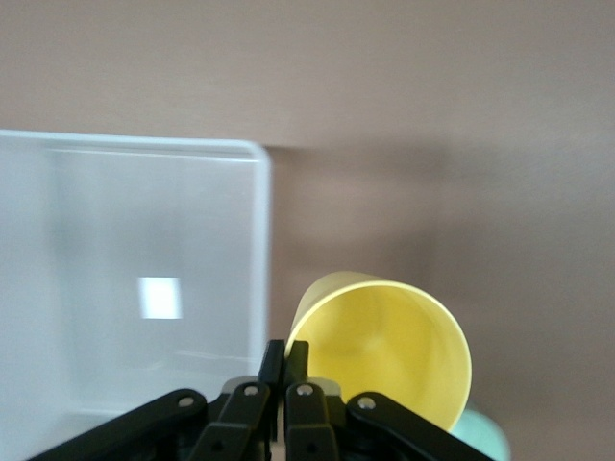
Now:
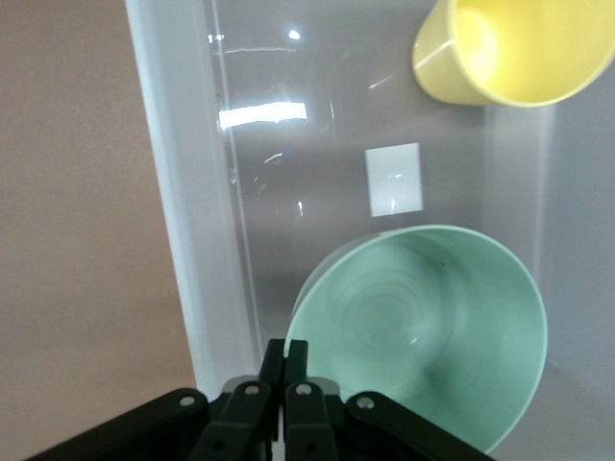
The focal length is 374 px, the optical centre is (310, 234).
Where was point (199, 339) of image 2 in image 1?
out of view
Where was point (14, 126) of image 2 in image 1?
out of view
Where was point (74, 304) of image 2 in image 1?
out of view
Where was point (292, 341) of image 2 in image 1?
on the gripper
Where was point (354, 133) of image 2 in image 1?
[143, 265]
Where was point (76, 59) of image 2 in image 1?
out of view
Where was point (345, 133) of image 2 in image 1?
[137, 263]
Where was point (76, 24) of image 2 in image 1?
out of view
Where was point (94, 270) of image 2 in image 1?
out of view
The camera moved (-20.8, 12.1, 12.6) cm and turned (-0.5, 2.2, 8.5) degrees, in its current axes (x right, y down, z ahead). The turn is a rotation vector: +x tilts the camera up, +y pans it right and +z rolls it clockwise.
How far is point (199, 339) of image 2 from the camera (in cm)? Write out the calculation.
Same point in image 1: out of view, so can't triangulate
Estimated depth ≈ 17.3 cm
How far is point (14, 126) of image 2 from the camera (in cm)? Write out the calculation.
Same point in image 1: out of view, so can't triangulate
Estimated depth ≈ 23.6 cm
